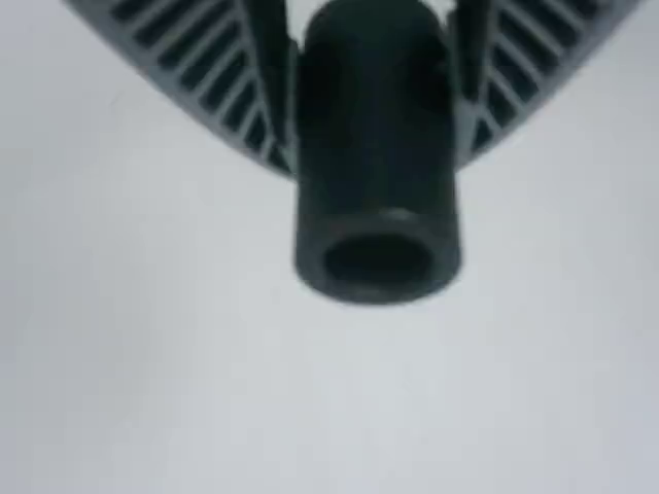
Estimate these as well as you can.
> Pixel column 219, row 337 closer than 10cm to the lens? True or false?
false
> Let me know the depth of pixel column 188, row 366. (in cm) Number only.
27.1
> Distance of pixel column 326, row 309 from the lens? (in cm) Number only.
26.4
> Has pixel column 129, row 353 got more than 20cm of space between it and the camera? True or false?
true
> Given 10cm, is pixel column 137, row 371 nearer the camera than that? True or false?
false
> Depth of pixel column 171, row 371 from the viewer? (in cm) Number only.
27.2
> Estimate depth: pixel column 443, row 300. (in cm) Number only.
26.7
